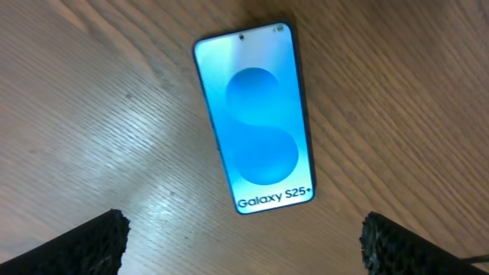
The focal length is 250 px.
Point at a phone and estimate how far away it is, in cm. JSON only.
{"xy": [247, 58], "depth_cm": 18.6}
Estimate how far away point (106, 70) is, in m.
0.188
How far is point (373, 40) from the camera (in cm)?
19.7
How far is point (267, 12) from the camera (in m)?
0.184
